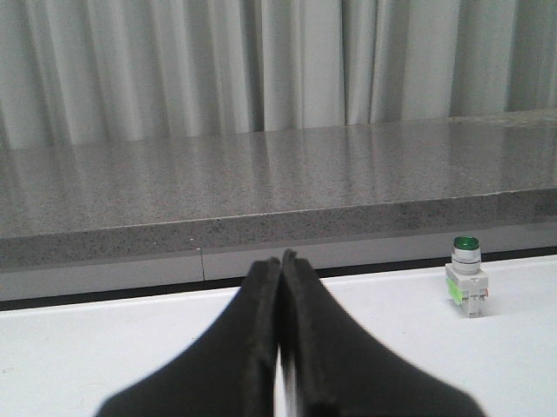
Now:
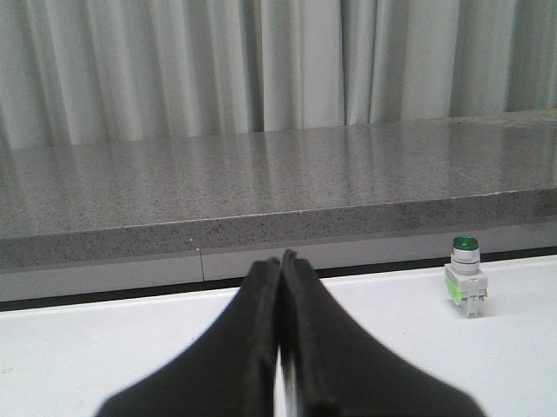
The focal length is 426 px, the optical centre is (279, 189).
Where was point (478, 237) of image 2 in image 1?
[478, 237]
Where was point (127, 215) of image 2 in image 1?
[127, 215]
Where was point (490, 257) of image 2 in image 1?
[491, 257]
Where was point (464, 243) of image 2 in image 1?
[465, 243]
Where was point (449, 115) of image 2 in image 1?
[450, 114]
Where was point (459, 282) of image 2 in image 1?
[460, 282]
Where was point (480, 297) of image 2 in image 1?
[481, 297]
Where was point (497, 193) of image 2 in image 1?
[498, 193]
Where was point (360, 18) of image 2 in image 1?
[361, 18]
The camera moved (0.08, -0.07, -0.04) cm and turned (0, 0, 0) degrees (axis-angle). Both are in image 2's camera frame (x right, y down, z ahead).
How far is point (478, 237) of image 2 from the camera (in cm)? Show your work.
Match in image 1: (478, 237)
Lens distortion: small
Without the rotation = (478, 237) rotated by (0, 0, 0) degrees = (478, 237)
Parallax in x = 478 − 478 = 0 px, too small to triangulate
Estimated depth ≈ 55.9 cm
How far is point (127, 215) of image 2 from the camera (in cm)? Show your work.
Match in image 1: (127, 215)
Lens distortion: small
Without the rotation = (127, 215) rotated by (0, 0, 0) degrees = (127, 215)
Parallax in x = 127 − 127 = 0 px, too small to triangulate
Estimated depth ≈ 54.5 cm
